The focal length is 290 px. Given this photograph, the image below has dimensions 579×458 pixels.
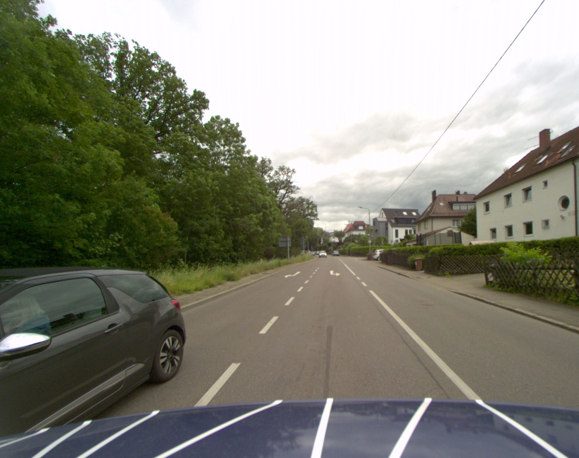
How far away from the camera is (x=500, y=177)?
2772cm

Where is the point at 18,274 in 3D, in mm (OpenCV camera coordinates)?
(-9355, 1670, 11656)

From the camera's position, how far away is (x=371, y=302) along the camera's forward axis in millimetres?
8614

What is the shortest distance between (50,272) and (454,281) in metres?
17.6

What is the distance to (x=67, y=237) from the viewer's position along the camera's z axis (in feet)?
40.5

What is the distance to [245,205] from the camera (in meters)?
28.4

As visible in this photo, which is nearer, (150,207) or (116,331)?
(116,331)

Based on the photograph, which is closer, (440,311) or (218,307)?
(440,311)

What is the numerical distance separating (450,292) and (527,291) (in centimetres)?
286

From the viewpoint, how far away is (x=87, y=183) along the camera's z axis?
11498mm

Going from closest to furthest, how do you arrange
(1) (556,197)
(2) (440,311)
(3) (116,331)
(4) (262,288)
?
(3) (116,331)
(2) (440,311)
(4) (262,288)
(1) (556,197)

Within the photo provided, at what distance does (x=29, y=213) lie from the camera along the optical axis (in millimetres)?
12569

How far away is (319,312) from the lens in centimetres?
762

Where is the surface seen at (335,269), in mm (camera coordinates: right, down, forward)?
(4079, 3486, 24151)

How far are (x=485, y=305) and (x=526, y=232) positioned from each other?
1992 centimetres

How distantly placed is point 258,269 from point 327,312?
15.3 metres

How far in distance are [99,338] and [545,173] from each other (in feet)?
89.0

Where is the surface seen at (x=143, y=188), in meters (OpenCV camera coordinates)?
(-7.57, -2.09, 17.12)

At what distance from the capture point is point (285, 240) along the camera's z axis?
130 ft

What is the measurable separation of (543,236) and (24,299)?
27.2 metres

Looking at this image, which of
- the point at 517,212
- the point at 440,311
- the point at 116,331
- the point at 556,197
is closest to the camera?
the point at 116,331

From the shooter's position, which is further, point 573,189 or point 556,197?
point 556,197

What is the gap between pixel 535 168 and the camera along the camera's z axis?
21.7 m
